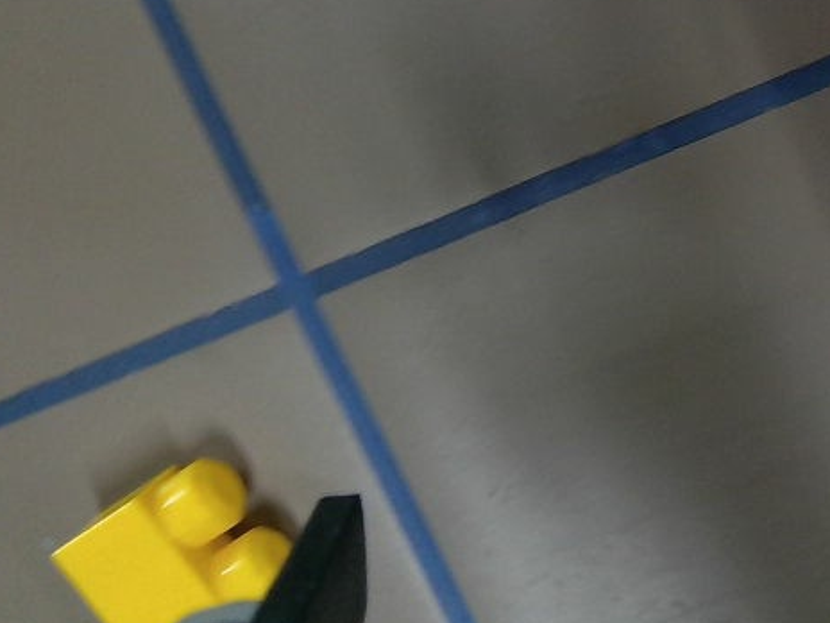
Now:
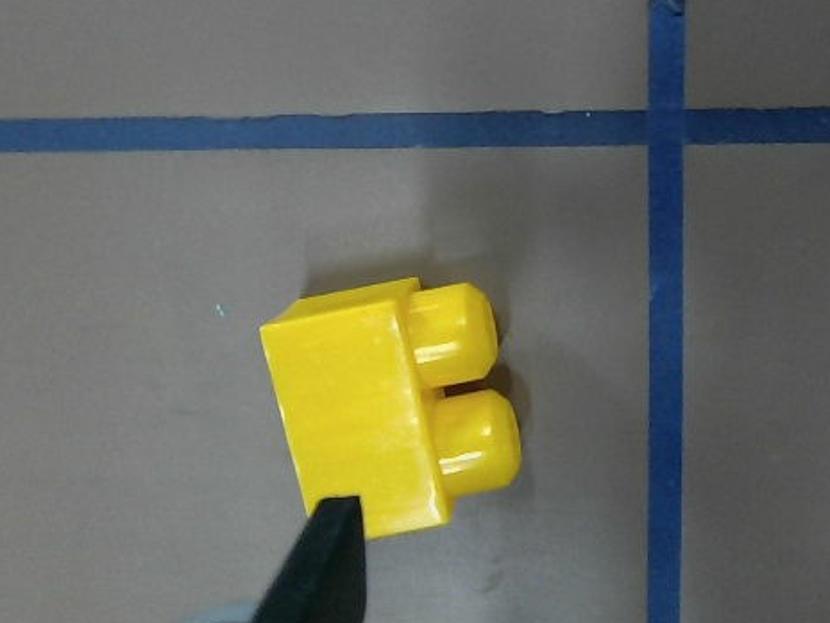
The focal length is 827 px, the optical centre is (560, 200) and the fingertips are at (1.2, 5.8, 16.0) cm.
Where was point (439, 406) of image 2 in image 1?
[216, 555]
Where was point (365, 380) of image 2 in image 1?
[142, 563]
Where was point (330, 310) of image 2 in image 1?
[96, 518]
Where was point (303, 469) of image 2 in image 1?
out of view
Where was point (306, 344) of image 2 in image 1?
[89, 553]
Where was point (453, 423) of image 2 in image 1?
[224, 567]
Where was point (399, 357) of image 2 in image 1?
[157, 538]
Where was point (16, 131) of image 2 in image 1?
out of view
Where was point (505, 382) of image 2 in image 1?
[268, 511]
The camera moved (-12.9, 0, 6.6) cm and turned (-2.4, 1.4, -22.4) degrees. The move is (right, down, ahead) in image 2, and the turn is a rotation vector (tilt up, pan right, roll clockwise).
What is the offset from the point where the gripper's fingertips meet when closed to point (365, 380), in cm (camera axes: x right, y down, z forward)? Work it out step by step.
Same point in image 1: (142, 563)
Lens distortion: small
With the camera's turn undone = (142, 563) rotated by (2.4, -1.4, 22.4) degrees = (21, 339)
Disparity in x = 21 - 365 = -344 px
Pixels from centre = 21 - 560 = -539 px
Depth = (focal length * move right - pixels from centre * move ahead) / disparity = (827 * (-12.9) - (-539) * 6.6) / (-344) = (-10668.3 - (-3557.4)) / (-344) = -7110.9 / (-344) = 20.7 cm
Right of the camera = (x - centre x) * depth / focal length = (365 - 560) * 20.7 / 827 = -4.9 cm
Down from the camera = (y - centre y) * depth / focal length = (380 - 200) * 20.7 / 827 = 4.5 cm
From the fingertips = (right, down, depth) - fingertips = (-4.9, 4.5, 20.7) - (1.2, 5.8, 16.0) = (-6.1, -1.3, 4.7) cm
Is that point where the fingertips would close? no
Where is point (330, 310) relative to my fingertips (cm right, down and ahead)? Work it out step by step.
Same point in image 1: (96, 518)
Lens distortion: small
With the camera's turn undone = (96, 518) rotated by (2.4, -1.4, 22.4) degrees = (-6, 280)
Disparity in x = -6 - 330 = -336 px
Pixels from centre = -6 - 560 = -566 px
Depth = (focal length * move right - pixels from centre * move ahead) / disparity = (827 * (-12.9) - (-566) * 6.6) / (-336) = (-10668.3 - (-3735.6)) / (-336) = -6932.7 / (-336) = 20.6 cm
Right of the camera = (x - centre x) * depth / focal length = (330 - 560) * 20.6 / 827 = -5.7 cm
Down from the camera = (y - centre y) * depth / focal length = (310 - 200) * 20.6 / 827 = 2.7 cm
From the fingertips = (right, down, depth) - fingertips = (-5.7, 2.7, 20.6) - (1.2, 5.8, 16.0) = (-6.9, -3.1, 4.6) cm
Is that point where the fingertips would close? no
